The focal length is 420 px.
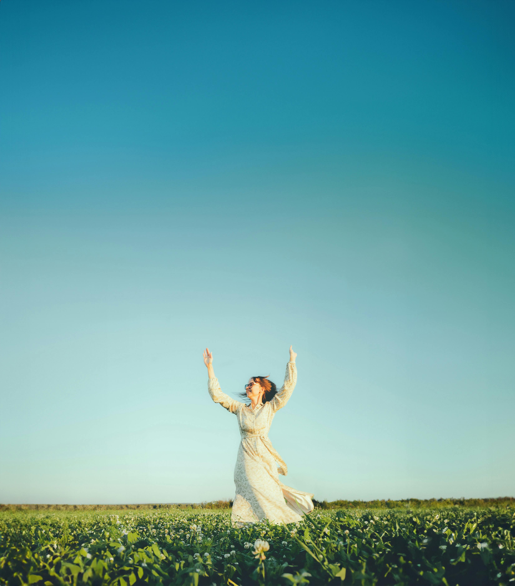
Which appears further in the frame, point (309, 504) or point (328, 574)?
point (309, 504)

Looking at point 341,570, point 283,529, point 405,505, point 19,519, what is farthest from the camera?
point 405,505

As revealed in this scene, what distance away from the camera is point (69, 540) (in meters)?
3.52

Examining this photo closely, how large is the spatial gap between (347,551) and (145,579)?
1.39 metres

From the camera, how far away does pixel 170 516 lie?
943 cm

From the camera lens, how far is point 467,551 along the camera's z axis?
2.84 m

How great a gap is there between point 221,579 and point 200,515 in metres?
8.85

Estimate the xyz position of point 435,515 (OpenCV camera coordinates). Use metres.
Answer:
(3.00, 3.76, 7.08)

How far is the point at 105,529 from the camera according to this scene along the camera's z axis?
15.1ft

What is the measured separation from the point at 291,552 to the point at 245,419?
19.5 ft

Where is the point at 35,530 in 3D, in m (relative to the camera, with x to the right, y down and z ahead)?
(-2.34, 2.50, 4.41)

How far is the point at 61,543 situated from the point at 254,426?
5787mm

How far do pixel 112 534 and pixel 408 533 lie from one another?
8.43 feet

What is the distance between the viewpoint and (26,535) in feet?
11.6

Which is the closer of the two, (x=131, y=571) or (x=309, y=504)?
(x=131, y=571)

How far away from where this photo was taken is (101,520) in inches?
291

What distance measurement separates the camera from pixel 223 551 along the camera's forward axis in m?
3.50

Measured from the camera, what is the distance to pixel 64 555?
285cm

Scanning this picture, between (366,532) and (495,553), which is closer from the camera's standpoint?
(495,553)

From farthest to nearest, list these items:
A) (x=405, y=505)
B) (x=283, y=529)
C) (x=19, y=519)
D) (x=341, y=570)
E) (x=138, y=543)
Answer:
(x=405, y=505)
(x=19, y=519)
(x=283, y=529)
(x=138, y=543)
(x=341, y=570)

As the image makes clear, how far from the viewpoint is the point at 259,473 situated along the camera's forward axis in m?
8.52

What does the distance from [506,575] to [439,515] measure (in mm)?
5105

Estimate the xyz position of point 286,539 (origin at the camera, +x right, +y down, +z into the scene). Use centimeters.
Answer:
(26, 220, 374)
